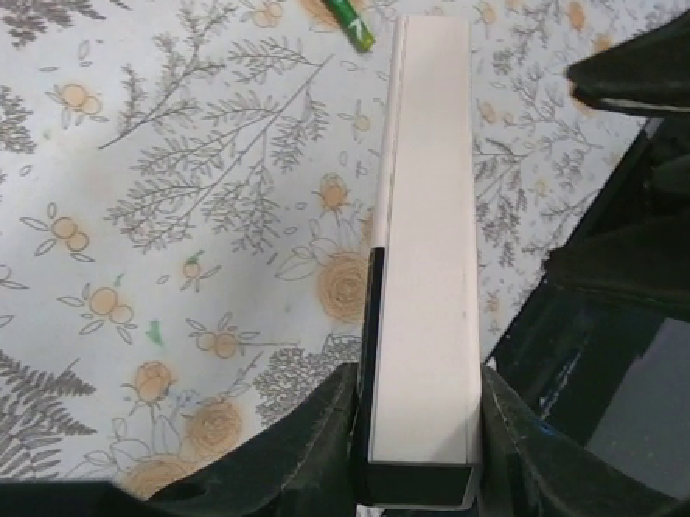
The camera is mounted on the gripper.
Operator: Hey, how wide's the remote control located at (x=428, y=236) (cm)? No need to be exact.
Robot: My estimate is 2 centimetres.
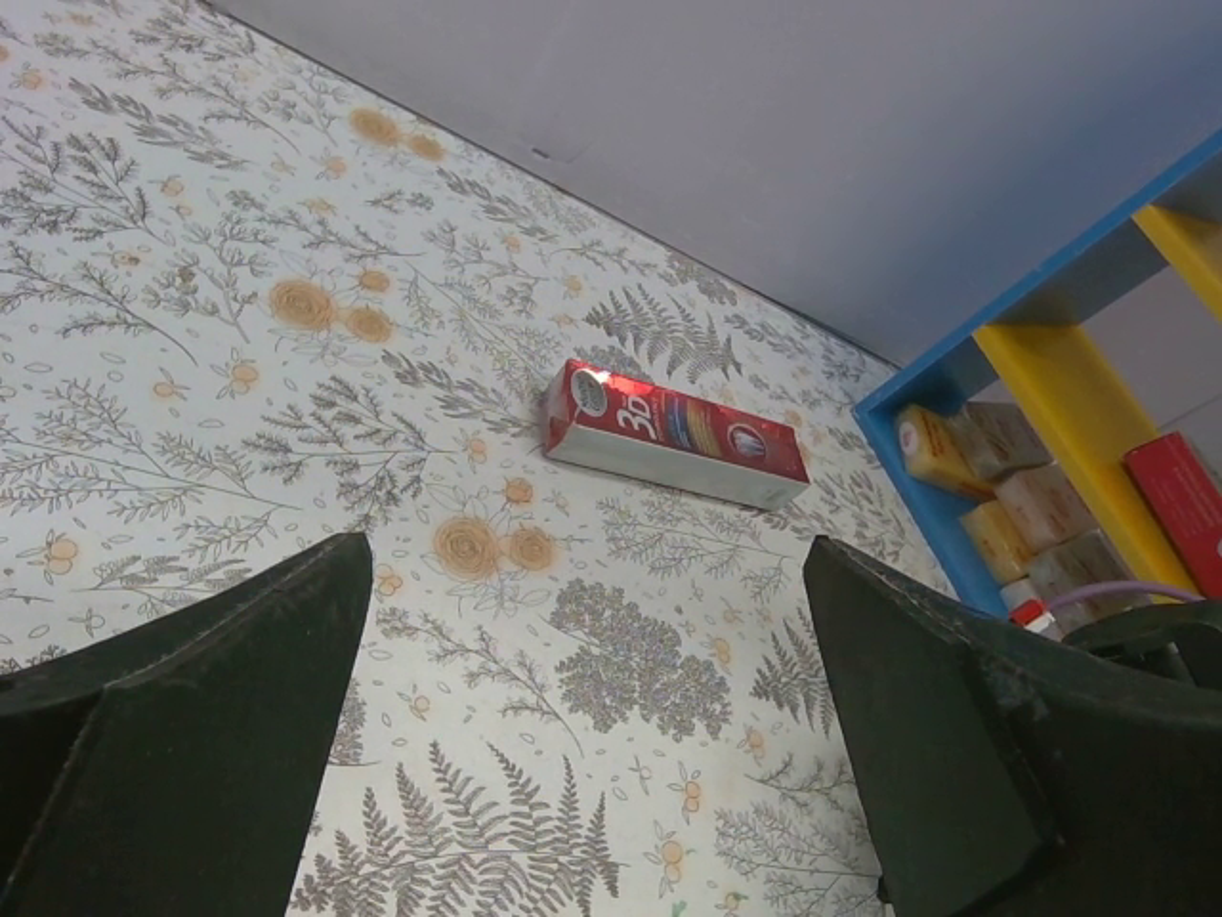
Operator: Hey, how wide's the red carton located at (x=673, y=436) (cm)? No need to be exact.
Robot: My estimate is 7 centimetres.
